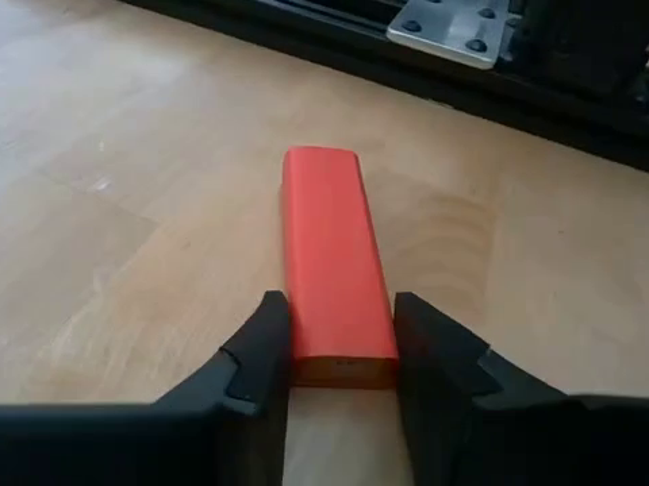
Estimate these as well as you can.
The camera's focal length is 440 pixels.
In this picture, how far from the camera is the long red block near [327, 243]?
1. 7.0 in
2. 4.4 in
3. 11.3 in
2
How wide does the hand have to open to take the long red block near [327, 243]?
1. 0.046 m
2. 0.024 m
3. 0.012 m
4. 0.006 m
2
